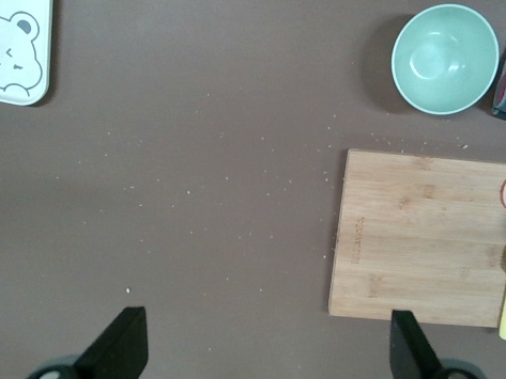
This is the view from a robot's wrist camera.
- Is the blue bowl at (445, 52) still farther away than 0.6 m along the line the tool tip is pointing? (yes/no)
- No.
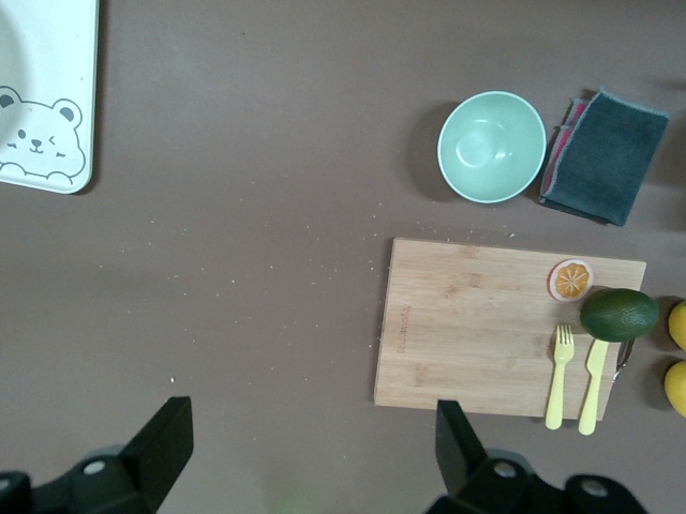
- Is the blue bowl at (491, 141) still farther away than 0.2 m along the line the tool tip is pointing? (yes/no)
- Yes.
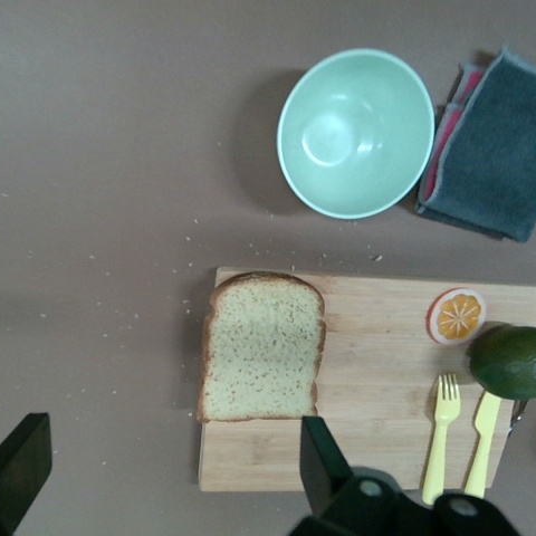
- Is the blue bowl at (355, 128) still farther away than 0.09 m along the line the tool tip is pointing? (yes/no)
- Yes.
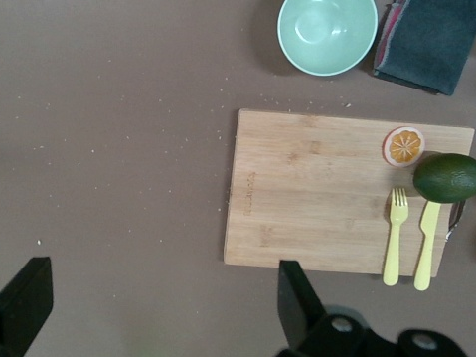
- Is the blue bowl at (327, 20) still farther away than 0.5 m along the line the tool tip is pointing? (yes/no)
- No.
